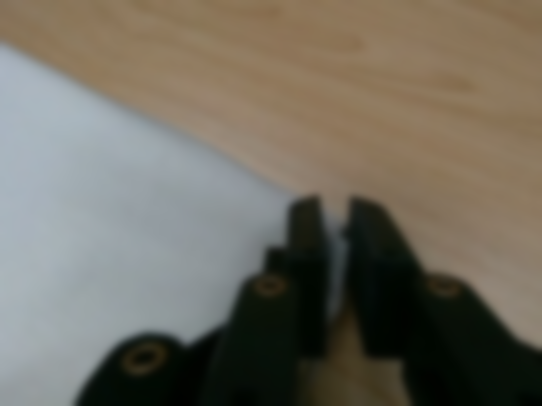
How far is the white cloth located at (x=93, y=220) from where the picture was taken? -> ~4 inches
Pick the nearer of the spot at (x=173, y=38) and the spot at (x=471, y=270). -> The spot at (x=471, y=270)
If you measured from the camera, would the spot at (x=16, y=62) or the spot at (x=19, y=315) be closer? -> The spot at (x=19, y=315)
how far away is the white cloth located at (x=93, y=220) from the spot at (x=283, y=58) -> ~4 inches
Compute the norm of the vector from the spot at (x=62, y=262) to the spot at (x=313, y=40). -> ~5 inches
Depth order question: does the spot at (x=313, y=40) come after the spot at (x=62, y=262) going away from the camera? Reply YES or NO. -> YES
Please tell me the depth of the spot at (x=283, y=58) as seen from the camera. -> ~6 inches
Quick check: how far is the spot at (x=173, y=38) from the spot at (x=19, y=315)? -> ~5 inches
